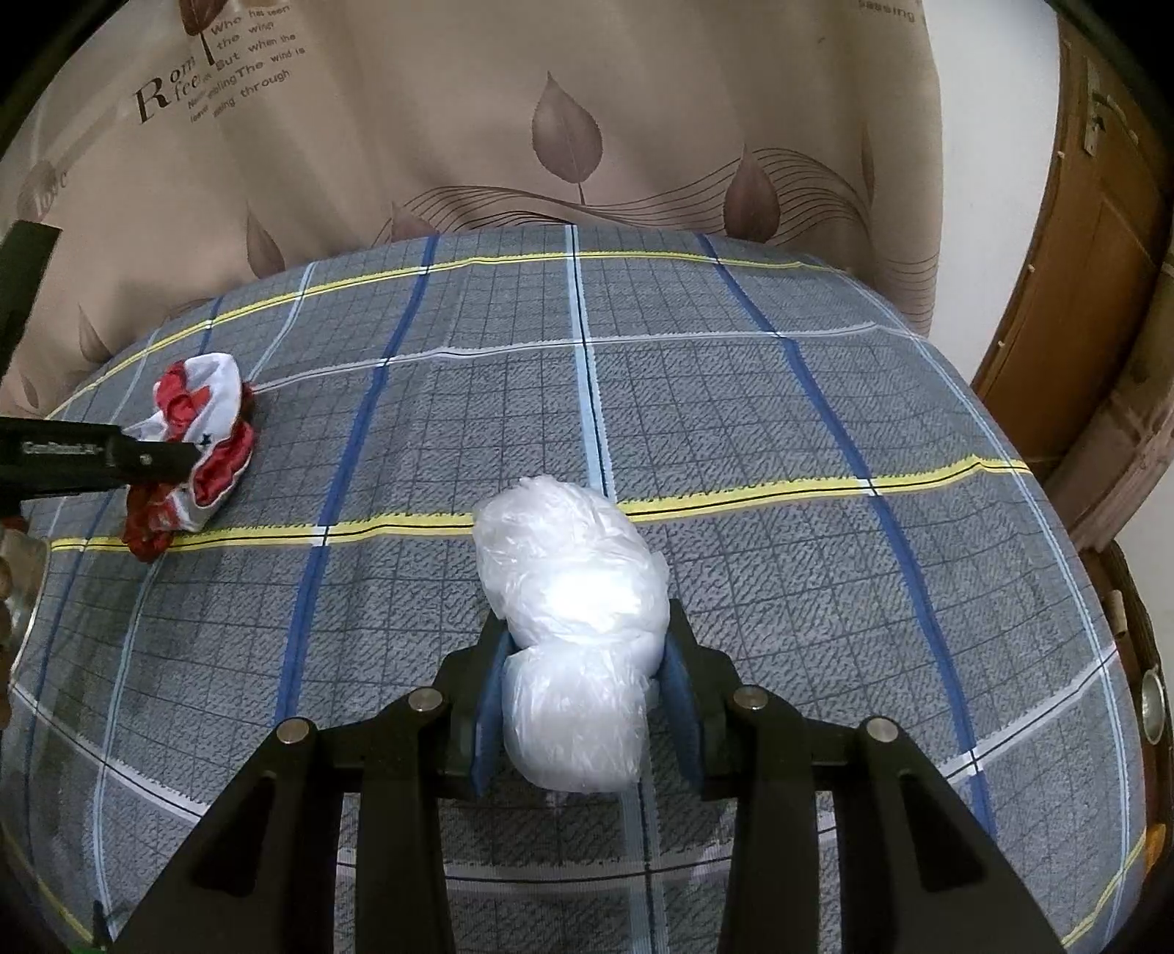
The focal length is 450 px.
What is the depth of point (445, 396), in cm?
19.5
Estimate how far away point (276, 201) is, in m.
0.242
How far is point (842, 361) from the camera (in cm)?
20.3
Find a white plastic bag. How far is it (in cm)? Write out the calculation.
Position in the image: (577, 584)
Edge pixels: (517, 642), (667, 618)
Span in pixels = sqrt((667 - 517)^2 + (642 - 618)^2) = 152 px
Real span: about 3.3 cm
Distance from the camera = focal length * real span / span in pixels = 450 * 3.3 / 152 = 9.8 cm
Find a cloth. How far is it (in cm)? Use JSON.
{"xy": [202, 395], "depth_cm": 15.8}
